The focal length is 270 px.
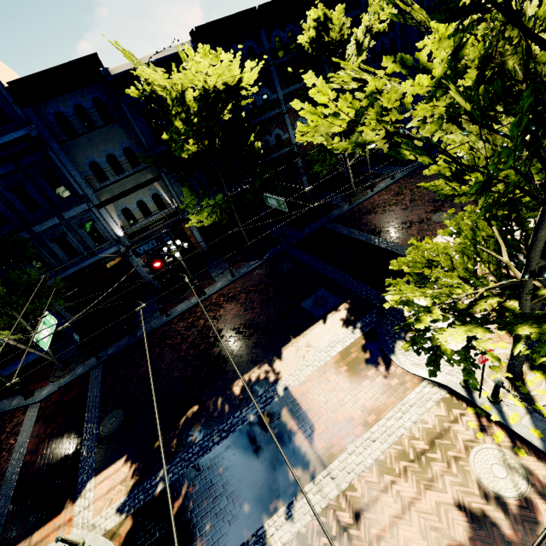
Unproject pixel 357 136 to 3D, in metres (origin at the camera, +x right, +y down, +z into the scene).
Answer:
(5.32, -8.62, 17.30)

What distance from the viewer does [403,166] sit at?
2067cm

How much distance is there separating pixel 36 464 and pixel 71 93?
54.5 feet

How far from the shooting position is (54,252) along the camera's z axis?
15.4 meters

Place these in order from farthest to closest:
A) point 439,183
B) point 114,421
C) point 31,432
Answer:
point 31,432 > point 114,421 > point 439,183

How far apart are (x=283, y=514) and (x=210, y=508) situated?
2.09m

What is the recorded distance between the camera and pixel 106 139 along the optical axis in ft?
48.8

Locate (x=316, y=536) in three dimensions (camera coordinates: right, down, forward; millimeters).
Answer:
(980, 5984, 6207)

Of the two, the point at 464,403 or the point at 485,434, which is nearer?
the point at 485,434

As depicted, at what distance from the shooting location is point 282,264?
15852 millimetres

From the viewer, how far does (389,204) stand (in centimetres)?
1712

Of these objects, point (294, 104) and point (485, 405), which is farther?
point (485, 405)

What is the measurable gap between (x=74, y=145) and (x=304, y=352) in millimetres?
15698

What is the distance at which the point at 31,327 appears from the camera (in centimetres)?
1338

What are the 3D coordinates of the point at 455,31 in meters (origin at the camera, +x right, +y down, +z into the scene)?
(2.01, -2.66, 3.01)

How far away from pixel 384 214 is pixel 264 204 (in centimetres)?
719

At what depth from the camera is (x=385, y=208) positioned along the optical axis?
16.9m

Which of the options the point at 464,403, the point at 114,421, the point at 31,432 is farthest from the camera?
the point at 31,432

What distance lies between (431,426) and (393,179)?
16.9 metres

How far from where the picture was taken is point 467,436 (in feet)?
22.0

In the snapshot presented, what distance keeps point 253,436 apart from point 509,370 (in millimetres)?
7332

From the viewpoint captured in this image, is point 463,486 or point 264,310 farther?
point 264,310

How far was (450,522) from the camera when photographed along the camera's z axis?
567cm
